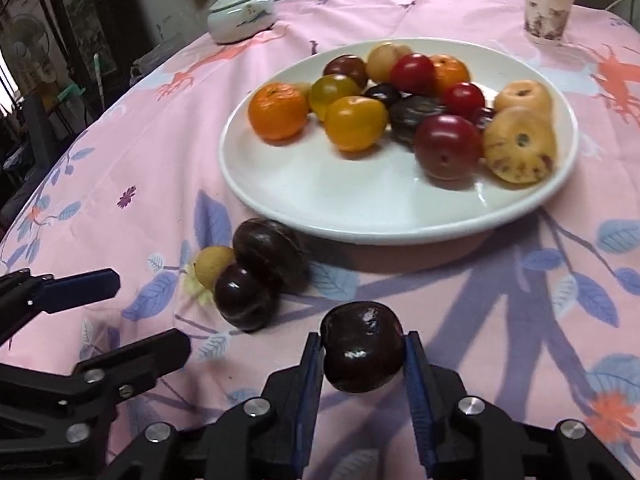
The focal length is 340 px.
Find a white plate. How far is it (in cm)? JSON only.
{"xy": [370, 205], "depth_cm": 19.9}
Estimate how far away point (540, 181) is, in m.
0.18
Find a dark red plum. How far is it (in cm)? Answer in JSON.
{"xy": [448, 147], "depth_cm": 17.8}
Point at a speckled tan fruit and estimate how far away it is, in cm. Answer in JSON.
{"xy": [520, 153], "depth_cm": 16.9}
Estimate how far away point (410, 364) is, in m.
0.10
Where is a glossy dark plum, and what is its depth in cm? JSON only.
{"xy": [246, 297], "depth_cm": 15.0}
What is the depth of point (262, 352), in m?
0.16
